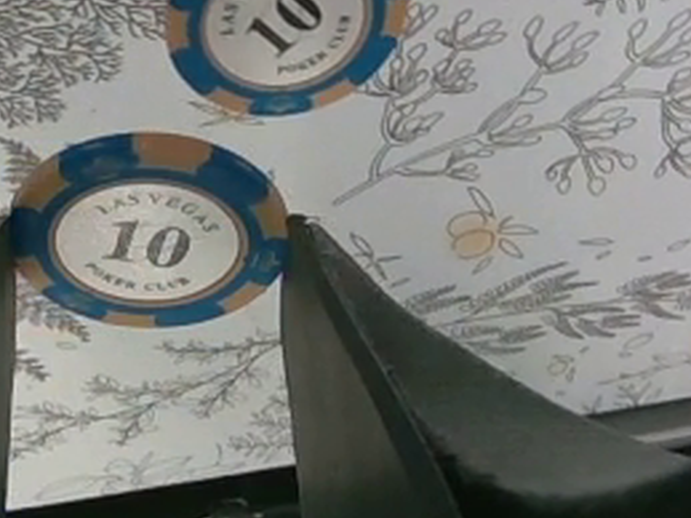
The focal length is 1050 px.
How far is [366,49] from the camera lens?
0.176m

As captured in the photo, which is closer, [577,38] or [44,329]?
[577,38]

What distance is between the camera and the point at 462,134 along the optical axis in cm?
24.4

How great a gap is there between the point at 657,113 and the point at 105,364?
0.151 meters

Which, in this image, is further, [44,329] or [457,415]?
[44,329]

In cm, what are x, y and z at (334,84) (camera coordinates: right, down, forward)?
(-0.2, -3.0, 18.0)

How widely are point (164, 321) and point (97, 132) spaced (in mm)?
77

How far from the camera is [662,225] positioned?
0.937 ft

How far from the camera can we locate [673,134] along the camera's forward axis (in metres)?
0.260

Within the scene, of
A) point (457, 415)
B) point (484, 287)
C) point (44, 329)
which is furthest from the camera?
point (484, 287)

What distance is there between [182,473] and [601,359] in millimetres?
129

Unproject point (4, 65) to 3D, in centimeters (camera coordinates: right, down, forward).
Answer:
(-6.8, -3.8, 20.0)

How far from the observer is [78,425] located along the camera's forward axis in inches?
11.70

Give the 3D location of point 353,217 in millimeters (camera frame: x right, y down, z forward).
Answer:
(1, -10, 257)

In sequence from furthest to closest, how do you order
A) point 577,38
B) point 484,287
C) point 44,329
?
point 484,287 → point 44,329 → point 577,38

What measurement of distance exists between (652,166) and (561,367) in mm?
79

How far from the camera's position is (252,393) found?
0.303 metres

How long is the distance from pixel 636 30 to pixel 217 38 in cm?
10.6

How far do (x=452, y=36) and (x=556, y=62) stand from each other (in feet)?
0.088

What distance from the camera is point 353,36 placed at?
17.3 centimetres

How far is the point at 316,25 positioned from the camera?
170 mm

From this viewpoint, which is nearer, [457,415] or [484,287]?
[457,415]

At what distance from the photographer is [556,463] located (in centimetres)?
6.9
